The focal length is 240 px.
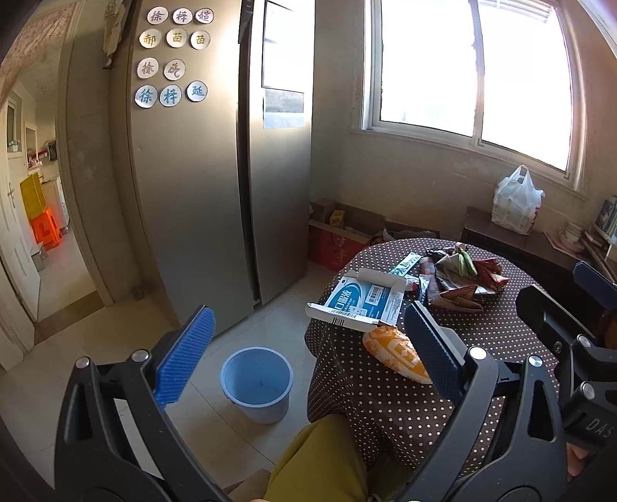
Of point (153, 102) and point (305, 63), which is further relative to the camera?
point (305, 63)

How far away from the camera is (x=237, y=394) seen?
74.4 cm

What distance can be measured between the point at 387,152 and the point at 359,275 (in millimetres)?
1172

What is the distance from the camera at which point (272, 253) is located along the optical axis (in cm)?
124.6

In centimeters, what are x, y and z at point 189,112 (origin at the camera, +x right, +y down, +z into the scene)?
(-40.5, -42.1, 64.3)

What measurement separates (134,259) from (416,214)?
1863mm

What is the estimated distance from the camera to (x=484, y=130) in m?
1.01

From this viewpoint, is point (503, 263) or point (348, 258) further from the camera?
point (348, 258)

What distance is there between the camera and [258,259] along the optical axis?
1164mm

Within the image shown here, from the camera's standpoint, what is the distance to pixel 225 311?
108.3 cm

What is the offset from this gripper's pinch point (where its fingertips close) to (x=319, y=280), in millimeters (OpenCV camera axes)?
(62, 248, 1438)

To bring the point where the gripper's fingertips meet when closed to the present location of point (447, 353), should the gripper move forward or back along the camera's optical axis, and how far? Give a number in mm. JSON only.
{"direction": "back", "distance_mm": 60}

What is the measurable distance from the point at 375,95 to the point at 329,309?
61.12 inches

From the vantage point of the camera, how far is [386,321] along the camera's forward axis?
0.35 meters

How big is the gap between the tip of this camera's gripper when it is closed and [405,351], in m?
0.19

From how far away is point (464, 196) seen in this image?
3.760 feet

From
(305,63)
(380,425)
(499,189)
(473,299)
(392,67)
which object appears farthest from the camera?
(392,67)

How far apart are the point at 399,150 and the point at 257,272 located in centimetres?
108.0

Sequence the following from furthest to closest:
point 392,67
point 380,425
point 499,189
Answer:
point 392,67 → point 499,189 → point 380,425

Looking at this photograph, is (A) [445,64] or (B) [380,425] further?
(A) [445,64]

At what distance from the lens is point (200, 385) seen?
32.25 inches

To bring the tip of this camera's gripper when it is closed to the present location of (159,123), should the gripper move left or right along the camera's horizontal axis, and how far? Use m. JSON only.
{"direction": "left", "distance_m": 0.476}

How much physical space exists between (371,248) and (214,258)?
2.214 feet

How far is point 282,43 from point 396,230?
1180mm

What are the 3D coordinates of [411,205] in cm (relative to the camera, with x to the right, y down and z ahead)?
(63.9, -20.5, 139.0)

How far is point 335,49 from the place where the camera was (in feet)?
4.12

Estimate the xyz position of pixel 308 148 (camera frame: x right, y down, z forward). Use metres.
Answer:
(-0.006, -0.479, 1.211)
